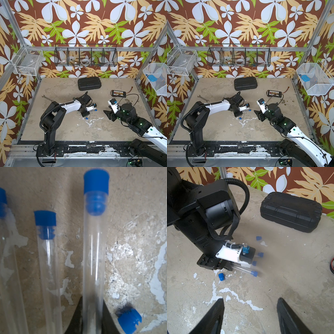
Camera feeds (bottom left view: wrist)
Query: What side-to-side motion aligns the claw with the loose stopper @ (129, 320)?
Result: From here, 1.5 in to the right.
